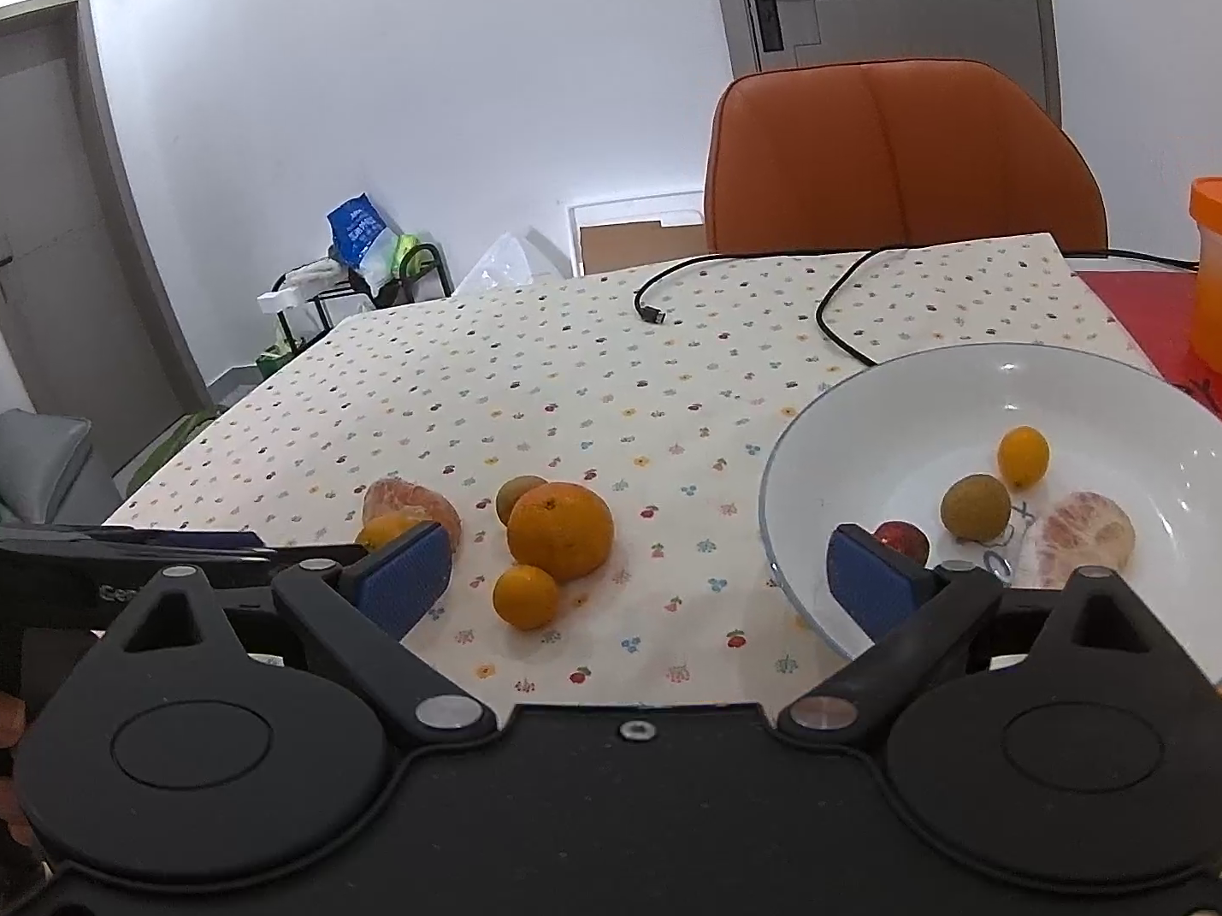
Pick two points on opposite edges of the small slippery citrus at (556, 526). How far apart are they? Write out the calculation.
Real size ≈ 4.2 cm
Endpoints: (514, 507), (609, 552)
Size in pixels = √((609 - 514)² + (552 - 507)²) = 105 px
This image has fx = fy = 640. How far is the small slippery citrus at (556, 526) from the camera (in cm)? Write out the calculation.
Depth = focal length · real size / size in pixels = 640 · 4.2 / 105 = 25.6 cm
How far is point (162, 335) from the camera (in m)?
2.220
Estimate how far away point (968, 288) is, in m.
0.419
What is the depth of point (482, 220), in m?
1.915
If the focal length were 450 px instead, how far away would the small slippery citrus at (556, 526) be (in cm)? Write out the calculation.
Depth = focal length · real size / size in pixels = 450 · 4.2 / 105 = 18.0 cm
